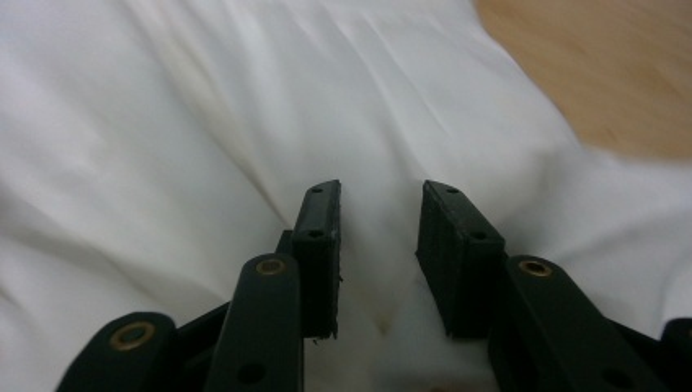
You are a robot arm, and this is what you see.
If I drew a straight line from pixel <426, 249> to pixel <216, 105>, how long would it be?
A: 0.224 m
B: 0.102 m
=> B
If I drew a straight line from pixel <416, 100> to pixel <69, 196>, how long would it be?
A: 0.148 m
B: 0.096 m
=> A
If I drew a straight line from pixel <281, 113> to pixel <616, 152>, how long would it be?
A: 0.184 m
B: 0.098 m
C: 0.052 m
=> A
What's the distance from my viewpoint to pixel <281, 113>?
A: 0.156 m
B: 0.090 m
=> A
What distance is pixel <426, 249> from the camera at?
A: 0.115 m
B: 0.053 m
C: 0.247 m
=> A
Could you estimate how far pixel <416, 100> is from the camera?
A: 0.178 m
B: 0.294 m
=> A
